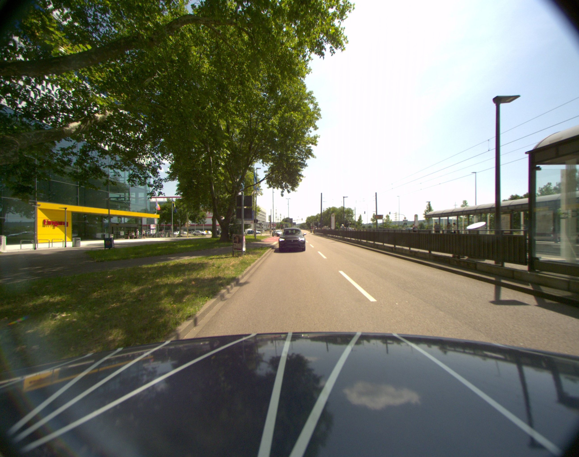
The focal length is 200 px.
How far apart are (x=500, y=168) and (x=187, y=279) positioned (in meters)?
9.50

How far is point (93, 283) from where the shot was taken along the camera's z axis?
5757 mm

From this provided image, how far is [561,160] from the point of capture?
416 centimetres

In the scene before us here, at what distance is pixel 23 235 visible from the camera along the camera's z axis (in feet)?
145

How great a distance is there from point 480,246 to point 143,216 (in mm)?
49885

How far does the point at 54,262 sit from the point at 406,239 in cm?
1968

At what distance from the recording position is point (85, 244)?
1021 inches

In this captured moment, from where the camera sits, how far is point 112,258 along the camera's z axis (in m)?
12.2

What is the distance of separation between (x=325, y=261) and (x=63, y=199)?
51723mm

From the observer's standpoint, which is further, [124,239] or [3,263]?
[124,239]

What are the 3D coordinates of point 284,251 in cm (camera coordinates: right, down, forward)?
(-48, 150, 1489)

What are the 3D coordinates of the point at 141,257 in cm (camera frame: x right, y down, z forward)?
(-915, 164, 1249)

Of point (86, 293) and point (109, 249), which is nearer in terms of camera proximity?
point (86, 293)

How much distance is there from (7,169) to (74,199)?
179 feet

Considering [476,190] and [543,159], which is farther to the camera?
[476,190]

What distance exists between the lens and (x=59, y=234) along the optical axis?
90.4ft

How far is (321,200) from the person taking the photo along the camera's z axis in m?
43.1

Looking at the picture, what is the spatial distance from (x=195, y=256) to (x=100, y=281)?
262 inches

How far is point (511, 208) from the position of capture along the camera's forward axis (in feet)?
50.0

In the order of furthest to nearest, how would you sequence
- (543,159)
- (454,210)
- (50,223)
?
(50,223), (454,210), (543,159)

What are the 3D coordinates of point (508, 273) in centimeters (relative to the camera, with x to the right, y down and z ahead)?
(572, 112, 534)

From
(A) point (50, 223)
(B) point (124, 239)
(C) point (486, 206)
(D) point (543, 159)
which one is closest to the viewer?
(D) point (543, 159)

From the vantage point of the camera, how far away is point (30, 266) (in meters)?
10.7
